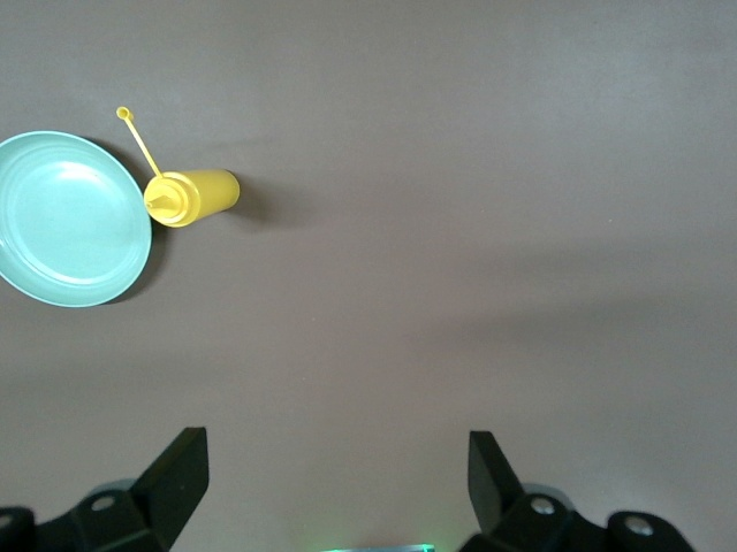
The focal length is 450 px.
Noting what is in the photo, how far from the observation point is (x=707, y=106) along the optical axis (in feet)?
1.65

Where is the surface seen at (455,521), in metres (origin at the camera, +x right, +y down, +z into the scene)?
(0.120, 0.350, 0.634)

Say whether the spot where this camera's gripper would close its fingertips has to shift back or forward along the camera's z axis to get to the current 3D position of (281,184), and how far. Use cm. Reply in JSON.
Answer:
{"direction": "forward", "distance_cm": 35.1}

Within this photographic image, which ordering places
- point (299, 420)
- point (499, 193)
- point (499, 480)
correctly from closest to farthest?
point (499, 480)
point (499, 193)
point (299, 420)

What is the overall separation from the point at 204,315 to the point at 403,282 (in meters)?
0.25

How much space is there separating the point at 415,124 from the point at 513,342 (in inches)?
11.61

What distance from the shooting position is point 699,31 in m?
0.48

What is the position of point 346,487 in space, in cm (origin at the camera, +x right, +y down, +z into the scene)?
(-3.5, 29.2, 61.8)

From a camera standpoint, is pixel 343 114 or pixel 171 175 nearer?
pixel 171 175

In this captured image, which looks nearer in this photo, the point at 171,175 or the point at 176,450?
the point at 176,450

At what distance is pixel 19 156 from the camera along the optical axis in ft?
1.61

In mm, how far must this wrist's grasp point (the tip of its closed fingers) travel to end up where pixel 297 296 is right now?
395

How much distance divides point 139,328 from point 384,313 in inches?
12.08

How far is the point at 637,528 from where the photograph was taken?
93mm

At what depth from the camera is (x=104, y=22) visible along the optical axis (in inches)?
18.56

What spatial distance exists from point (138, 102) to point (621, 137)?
54.8 cm

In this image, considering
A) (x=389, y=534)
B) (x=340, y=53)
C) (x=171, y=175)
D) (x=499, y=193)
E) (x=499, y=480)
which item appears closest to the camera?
(x=499, y=480)

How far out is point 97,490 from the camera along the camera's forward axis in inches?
24.11

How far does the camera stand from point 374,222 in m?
0.53

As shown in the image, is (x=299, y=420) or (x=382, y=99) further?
(x=299, y=420)

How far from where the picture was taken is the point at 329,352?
568 mm

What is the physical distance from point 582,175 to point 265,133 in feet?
1.21

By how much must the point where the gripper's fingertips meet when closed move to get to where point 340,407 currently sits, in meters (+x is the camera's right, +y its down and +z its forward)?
(-0.030, 0.112, 0.424)

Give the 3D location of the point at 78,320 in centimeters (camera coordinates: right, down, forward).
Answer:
(-36.6, 5.3, 55.2)

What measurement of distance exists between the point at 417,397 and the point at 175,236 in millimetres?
363

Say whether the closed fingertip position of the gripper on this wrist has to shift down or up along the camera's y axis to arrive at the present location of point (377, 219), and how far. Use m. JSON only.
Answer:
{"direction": "up", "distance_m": 0.129}

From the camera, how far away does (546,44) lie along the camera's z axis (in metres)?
0.48
